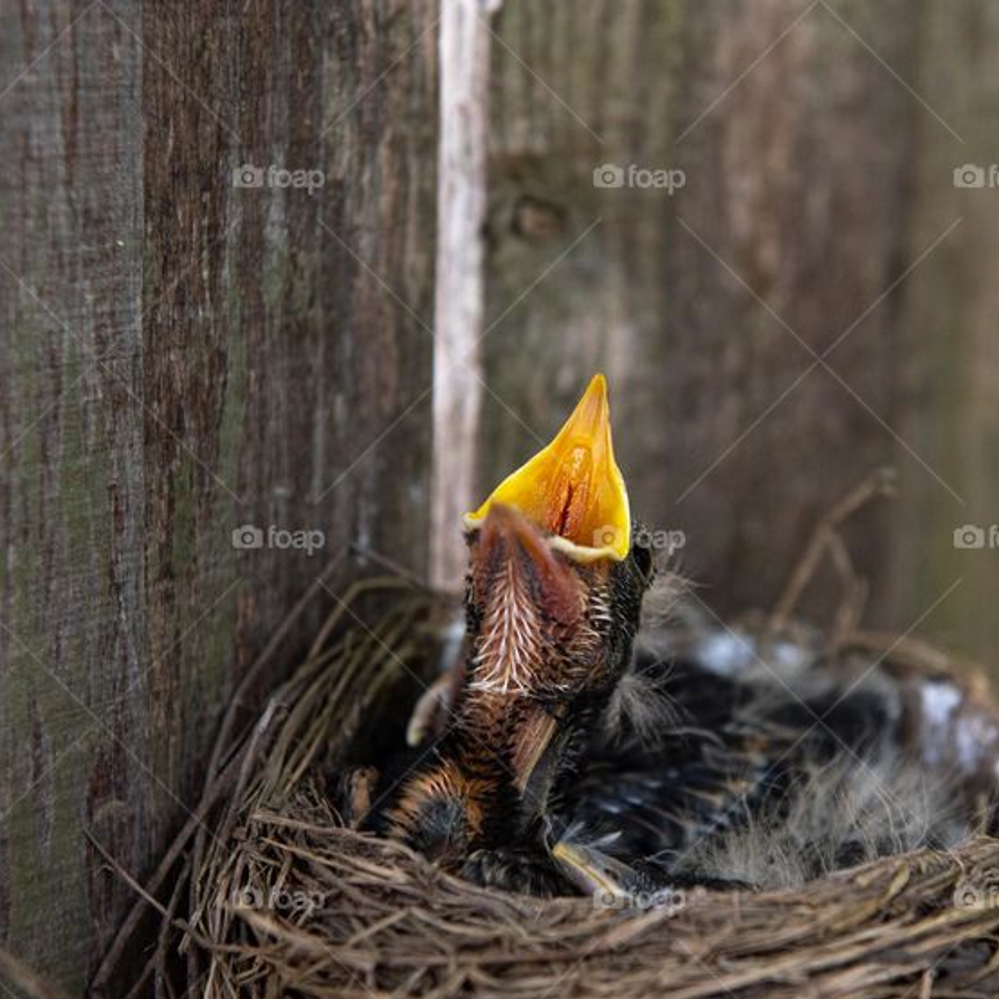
The image puts the baby bird located at (523, 660) at a depth of 36 cm.
Straight-line distance, the baby bird located at (523, 660) to the nest located at (669, 987): 6 cm.
